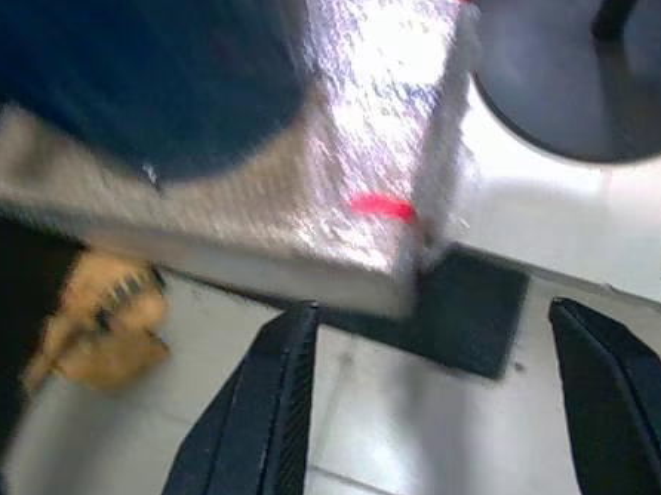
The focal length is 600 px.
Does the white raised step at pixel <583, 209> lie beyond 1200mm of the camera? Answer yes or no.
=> No.
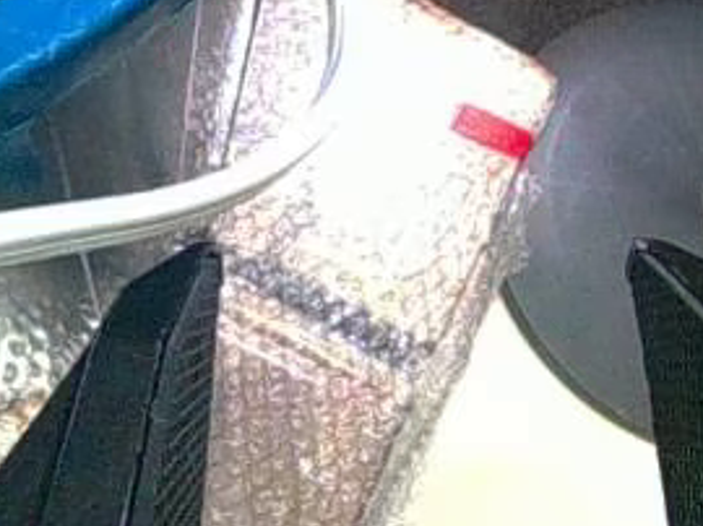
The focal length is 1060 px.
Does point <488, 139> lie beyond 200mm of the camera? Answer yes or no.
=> Yes.
